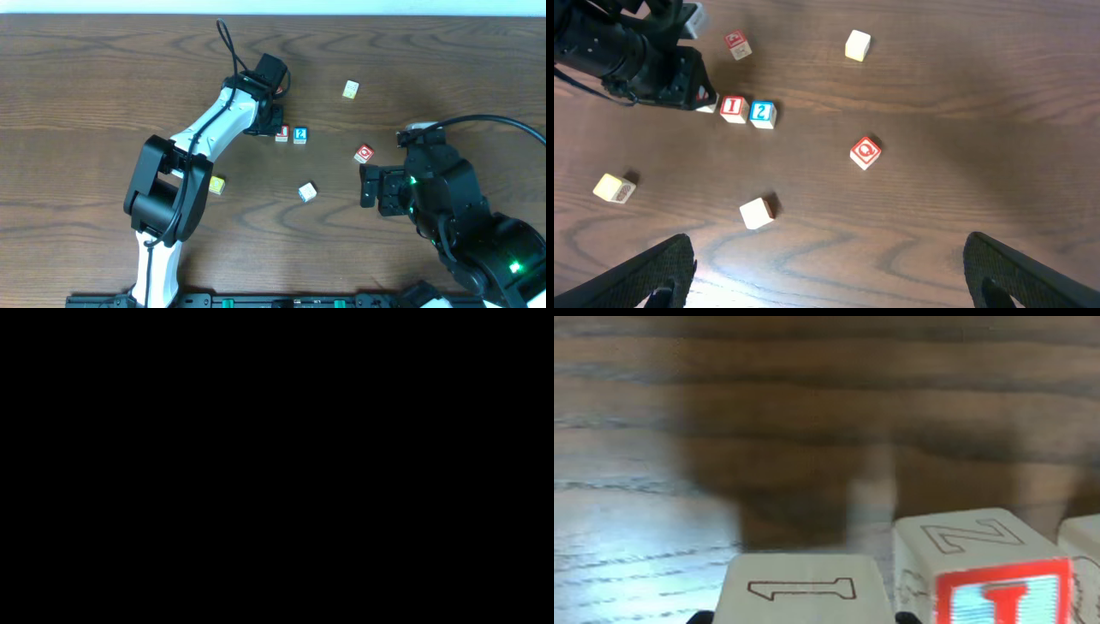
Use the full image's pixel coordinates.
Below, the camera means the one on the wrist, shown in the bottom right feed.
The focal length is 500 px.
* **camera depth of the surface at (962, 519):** 12.4 centimeters
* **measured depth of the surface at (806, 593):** 8.7 centimeters
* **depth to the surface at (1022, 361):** 12.3 centimeters
